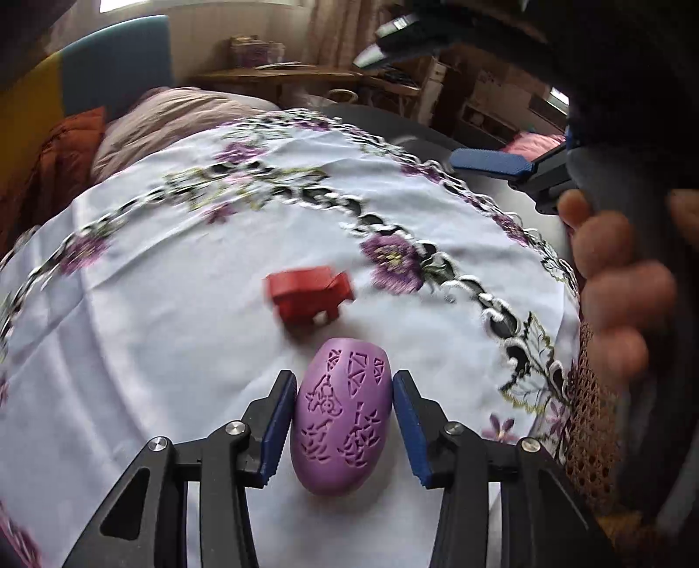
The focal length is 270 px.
- What's the as-the-crow-flies distance from the white embroidered tablecloth at x=152, y=332 to the small red block at x=308, y=296? Roughly is fine.
- 101 millimeters
- Distance of the white embroidered tablecloth at x=152, y=332 from the lens? Roughly is fine.
- 134 millimeters
